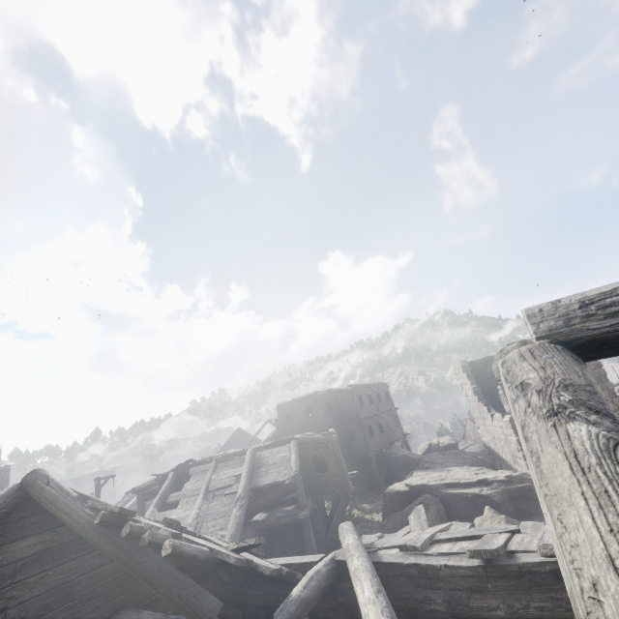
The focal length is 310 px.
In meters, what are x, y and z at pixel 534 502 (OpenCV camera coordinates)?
(11.03, 9.47, 15.19)

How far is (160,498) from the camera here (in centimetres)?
1545

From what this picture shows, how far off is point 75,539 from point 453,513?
16855mm

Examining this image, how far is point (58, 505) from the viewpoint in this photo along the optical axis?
6133 mm

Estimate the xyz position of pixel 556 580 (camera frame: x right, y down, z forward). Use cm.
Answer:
(384, 422, 481)

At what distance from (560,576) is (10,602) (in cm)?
961

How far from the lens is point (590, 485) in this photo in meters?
1.13

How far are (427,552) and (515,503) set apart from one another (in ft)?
42.9

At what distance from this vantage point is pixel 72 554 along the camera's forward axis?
6.66m

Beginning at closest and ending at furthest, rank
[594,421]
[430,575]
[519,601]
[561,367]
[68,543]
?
[594,421], [561,367], [519,601], [430,575], [68,543]

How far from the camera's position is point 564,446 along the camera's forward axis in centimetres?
131

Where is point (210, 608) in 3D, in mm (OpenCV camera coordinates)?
(-1790, 5406, 5590)

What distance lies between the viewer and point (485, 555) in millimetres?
5145

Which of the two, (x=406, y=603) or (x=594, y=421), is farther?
(x=406, y=603)

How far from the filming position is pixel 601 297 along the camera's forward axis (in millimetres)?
1901

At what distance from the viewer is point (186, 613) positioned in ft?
18.2

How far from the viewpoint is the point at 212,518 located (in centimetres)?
1327

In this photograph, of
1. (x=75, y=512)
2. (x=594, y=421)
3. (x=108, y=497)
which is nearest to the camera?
(x=594, y=421)

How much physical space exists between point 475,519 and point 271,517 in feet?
31.1

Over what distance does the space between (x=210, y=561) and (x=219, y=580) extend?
197 cm

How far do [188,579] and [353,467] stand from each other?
76.7 feet

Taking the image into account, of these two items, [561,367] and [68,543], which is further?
[68,543]

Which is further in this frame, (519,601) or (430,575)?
(430,575)
